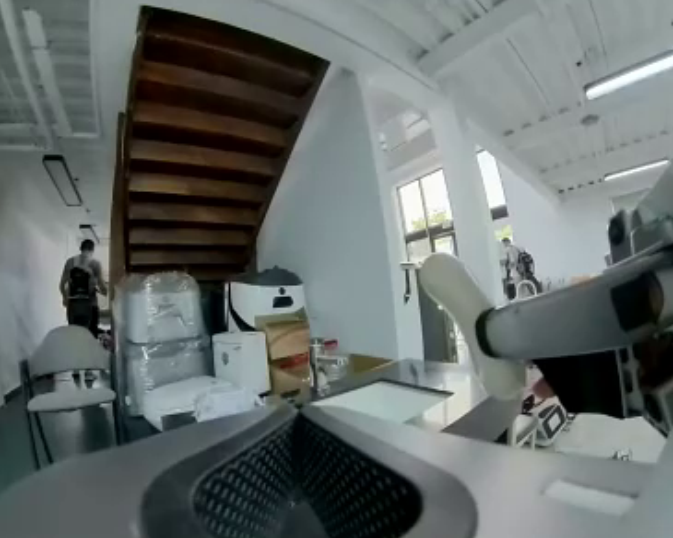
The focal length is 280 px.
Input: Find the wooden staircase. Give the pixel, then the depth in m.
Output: (212, 148), 1.92 meters
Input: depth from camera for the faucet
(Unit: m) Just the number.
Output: not in the image
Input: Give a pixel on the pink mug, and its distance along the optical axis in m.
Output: can't see any pink mug
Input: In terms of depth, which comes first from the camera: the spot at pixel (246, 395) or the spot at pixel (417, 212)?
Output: spot at pixel (246, 395)
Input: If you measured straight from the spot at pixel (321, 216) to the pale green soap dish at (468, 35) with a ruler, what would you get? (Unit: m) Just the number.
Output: not in the image
